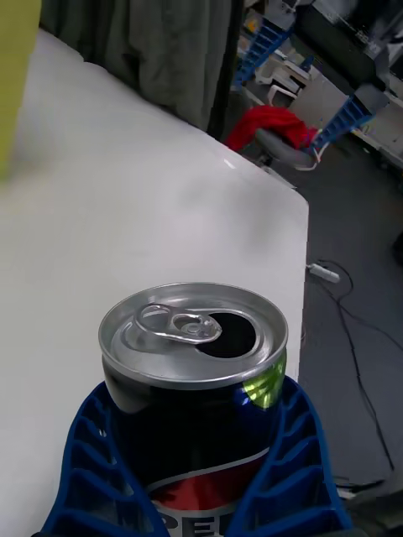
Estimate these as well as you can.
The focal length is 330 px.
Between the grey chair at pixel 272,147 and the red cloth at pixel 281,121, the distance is 18.1 centimetres.
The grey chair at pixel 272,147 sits 225.8 centimetres from the camera.
